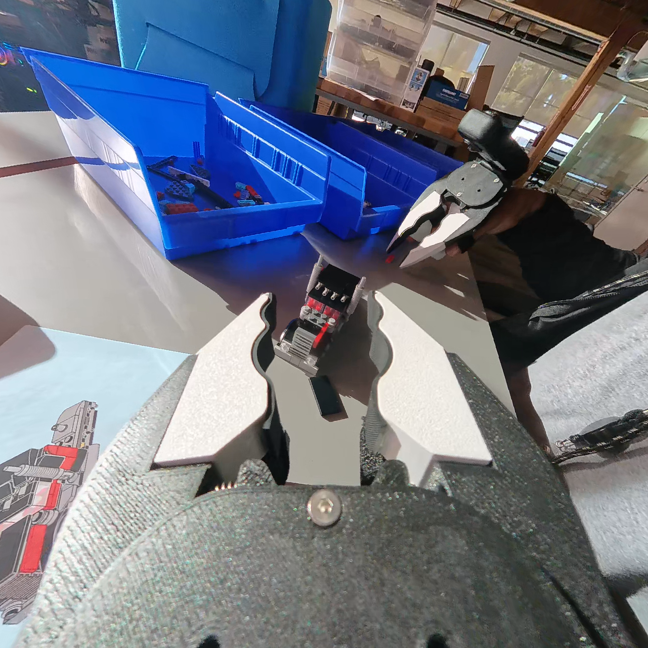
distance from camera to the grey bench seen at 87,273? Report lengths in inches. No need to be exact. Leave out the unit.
9
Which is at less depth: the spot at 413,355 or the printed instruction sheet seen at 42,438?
spot at 413,355
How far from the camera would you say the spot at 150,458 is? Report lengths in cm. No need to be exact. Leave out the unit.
6
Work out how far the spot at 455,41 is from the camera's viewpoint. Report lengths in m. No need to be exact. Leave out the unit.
4.91
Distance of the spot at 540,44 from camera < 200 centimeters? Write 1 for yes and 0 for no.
0
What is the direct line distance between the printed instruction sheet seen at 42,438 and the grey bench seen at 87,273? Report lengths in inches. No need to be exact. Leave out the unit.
6
